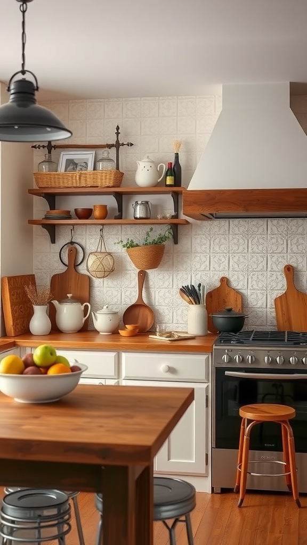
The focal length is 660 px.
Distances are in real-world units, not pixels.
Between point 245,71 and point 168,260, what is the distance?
1427 mm

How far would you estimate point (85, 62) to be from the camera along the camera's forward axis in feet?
12.8

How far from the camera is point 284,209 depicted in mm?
4102

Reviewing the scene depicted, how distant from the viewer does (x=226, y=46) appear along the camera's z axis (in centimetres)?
363

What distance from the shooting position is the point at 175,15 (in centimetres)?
314

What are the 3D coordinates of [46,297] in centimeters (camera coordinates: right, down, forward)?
(-75, 17, 463)

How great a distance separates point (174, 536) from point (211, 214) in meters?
2.52

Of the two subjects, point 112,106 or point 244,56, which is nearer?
point 244,56

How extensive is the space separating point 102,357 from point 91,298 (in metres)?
0.77

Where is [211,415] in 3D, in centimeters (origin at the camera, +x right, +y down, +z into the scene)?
(36, 89, 411)

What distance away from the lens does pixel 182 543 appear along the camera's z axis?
336 centimetres

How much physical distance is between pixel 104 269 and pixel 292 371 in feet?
5.06

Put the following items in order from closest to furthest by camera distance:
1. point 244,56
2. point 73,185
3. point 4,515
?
1. point 4,515
2. point 244,56
3. point 73,185

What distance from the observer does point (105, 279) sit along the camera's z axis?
4.90 metres

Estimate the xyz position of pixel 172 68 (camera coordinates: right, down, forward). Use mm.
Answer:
(116, -1251, 4070)

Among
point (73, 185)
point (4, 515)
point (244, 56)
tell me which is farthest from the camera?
point (73, 185)

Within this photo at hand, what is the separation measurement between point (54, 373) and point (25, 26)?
189cm

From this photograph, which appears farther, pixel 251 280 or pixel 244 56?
pixel 251 280

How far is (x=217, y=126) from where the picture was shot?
4.37 meters

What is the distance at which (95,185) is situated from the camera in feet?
15.1

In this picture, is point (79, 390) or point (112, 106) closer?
point (79, 390)

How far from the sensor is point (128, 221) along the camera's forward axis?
456cm

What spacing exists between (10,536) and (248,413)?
170 centimetres
